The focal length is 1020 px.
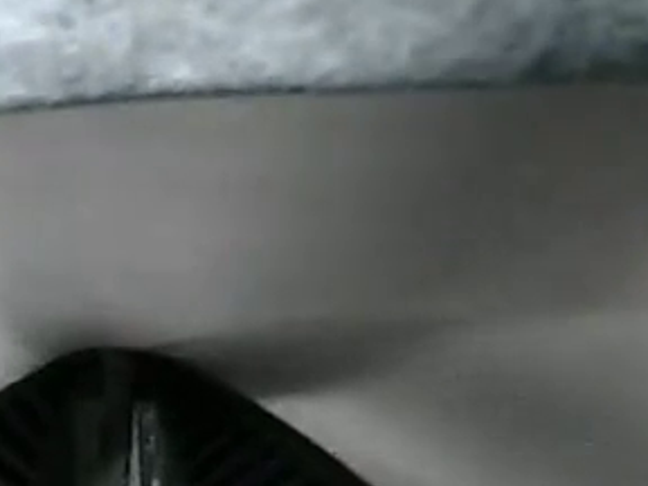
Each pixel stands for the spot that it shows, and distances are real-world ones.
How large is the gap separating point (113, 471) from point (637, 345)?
74 millimetres

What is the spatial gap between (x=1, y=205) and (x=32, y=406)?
0.027 metres

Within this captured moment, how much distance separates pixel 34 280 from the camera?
13.6 cm

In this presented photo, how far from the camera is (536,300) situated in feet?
0.478

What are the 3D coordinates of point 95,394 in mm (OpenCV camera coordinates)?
(-30, 20, 132)

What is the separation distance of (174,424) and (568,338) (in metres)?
0.058

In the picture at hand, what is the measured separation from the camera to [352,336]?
0.147 m

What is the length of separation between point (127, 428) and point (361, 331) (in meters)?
0.035

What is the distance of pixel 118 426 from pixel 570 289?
2.49 inches

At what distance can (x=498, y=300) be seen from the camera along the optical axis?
0.145 meters

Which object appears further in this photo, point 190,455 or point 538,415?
point 538,415

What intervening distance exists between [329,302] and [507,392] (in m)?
0.030

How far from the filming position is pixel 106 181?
0.428 ft

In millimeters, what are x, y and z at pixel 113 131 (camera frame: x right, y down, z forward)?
(-27, -14, 128)

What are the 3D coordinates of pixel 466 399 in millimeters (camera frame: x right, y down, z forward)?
(20, 22, 154)

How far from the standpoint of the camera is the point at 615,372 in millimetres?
153

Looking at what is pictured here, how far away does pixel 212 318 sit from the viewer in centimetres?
14.2

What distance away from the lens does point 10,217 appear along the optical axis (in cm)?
13.1

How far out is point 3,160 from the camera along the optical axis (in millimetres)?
128
